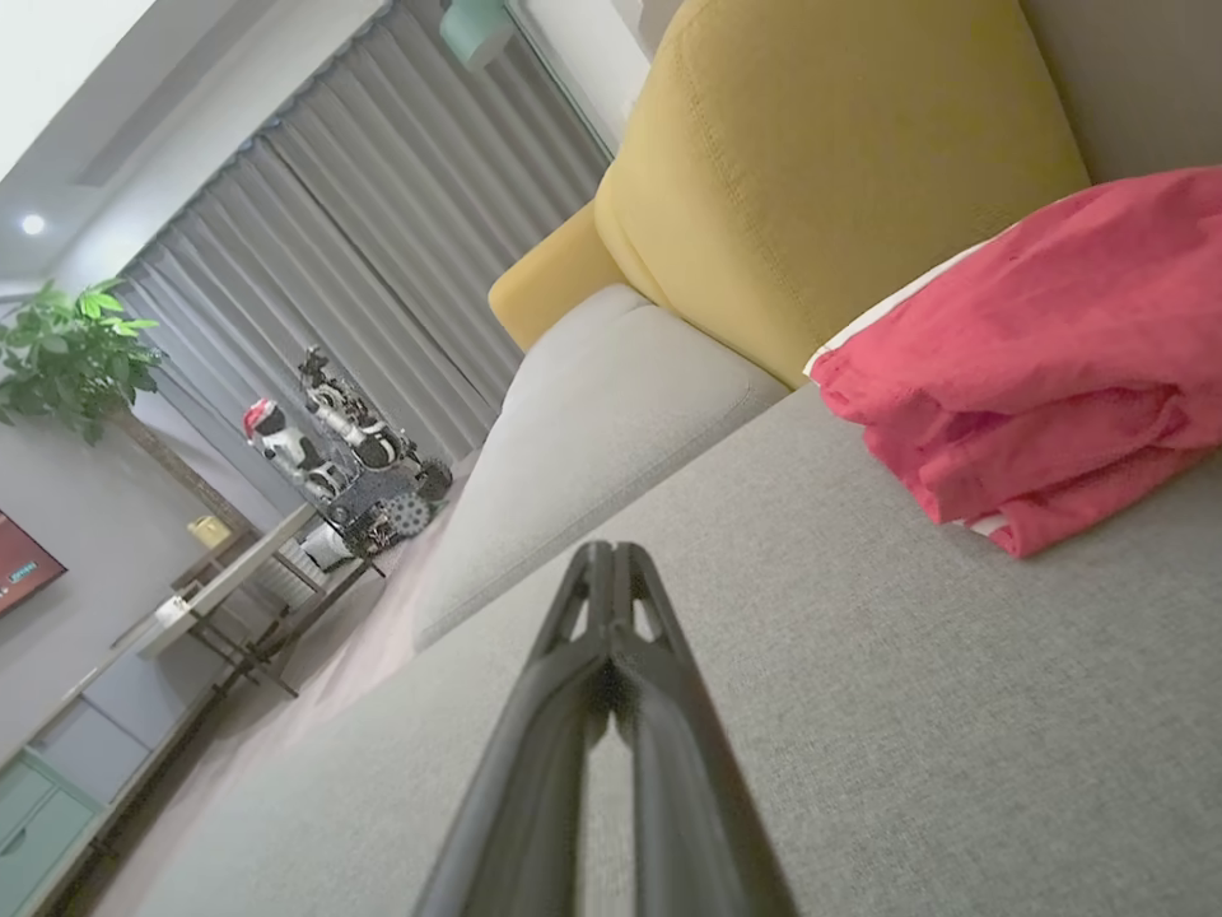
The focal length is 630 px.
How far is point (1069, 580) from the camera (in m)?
0.21
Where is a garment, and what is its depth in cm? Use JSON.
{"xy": [1184, 313], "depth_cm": 19.2}
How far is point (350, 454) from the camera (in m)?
3.14
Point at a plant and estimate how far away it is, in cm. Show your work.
Location: (75, 354)
Edges: (71, 298), (74, 430)
Size in the image = sqrt((74 - 71)^2 + (430 - 298)^2) = 132 px
True size: about 62.5 cm
Depth = focal length * true size / size in the image = 630 * 62.5 / 132 = 298.3 cm
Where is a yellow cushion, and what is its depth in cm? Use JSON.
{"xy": [850, 142], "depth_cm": 53.6}
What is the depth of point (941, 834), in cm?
18.4
